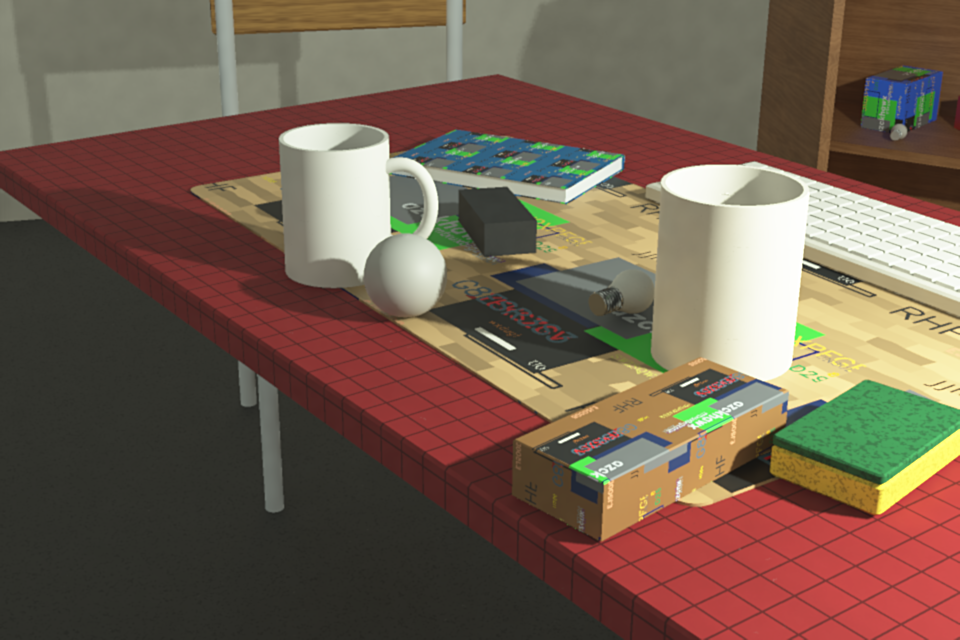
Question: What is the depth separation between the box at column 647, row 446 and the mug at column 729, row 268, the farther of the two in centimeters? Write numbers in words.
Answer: twelve centimetres

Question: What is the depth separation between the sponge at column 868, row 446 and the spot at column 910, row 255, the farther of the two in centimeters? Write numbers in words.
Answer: twenty-nine centimetres

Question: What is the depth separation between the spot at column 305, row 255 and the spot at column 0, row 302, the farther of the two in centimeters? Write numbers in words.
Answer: one hundred ninety-two centimetres

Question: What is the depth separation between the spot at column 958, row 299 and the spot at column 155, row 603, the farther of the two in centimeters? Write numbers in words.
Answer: ninety-five centimetres

